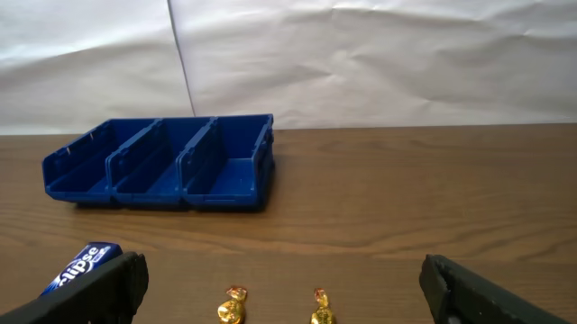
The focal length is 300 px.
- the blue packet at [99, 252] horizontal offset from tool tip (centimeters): 20 left
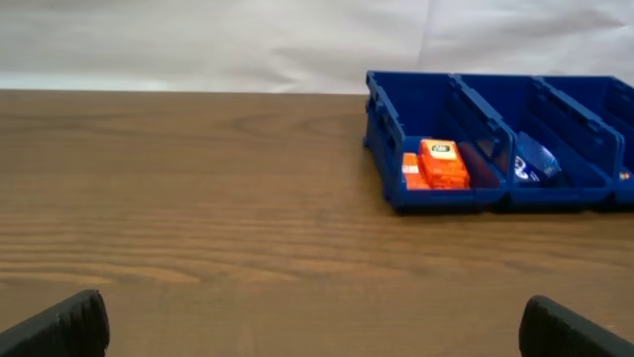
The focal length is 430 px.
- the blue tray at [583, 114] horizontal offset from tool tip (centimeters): 24 right
